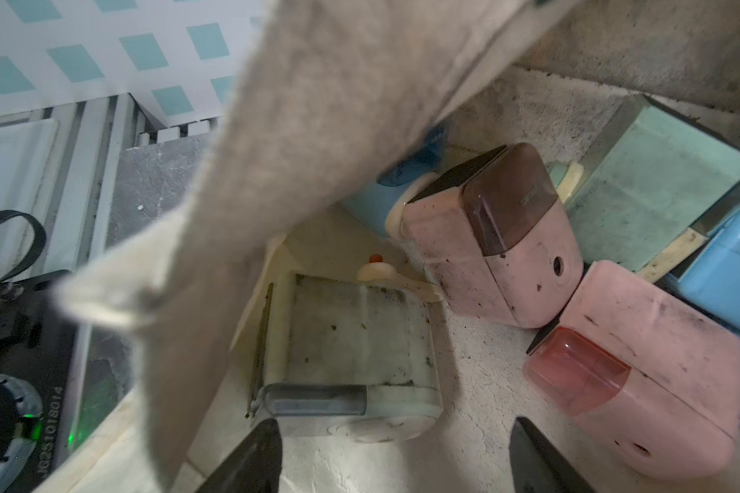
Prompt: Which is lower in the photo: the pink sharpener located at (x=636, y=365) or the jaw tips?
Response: The jaw tips.

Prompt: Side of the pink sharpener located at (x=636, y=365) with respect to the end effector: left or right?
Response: Right.

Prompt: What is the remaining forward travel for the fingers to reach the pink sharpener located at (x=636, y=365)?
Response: About 0.046 metres.

